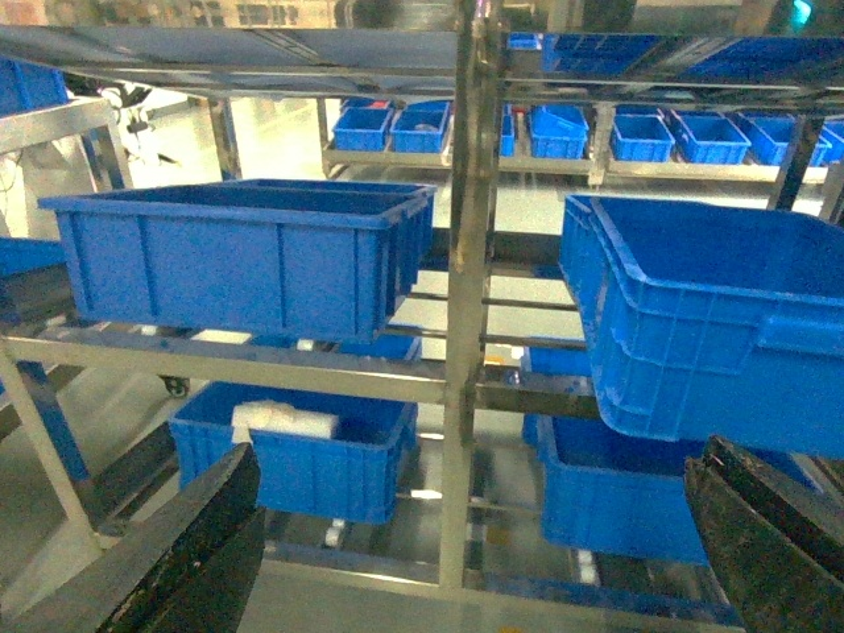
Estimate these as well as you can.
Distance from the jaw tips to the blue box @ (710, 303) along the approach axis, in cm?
The blue box @ (710, 303) is 33.1 centimetres ahead.

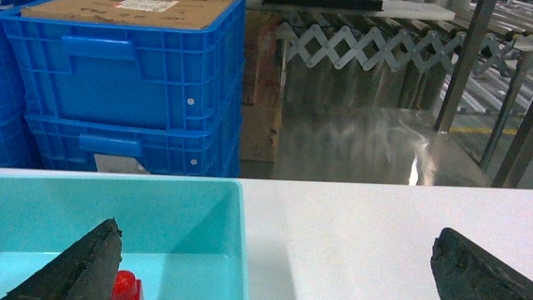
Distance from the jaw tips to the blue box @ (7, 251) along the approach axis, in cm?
The blue box @ (7, 251) is 22.9 centimetres ahead.

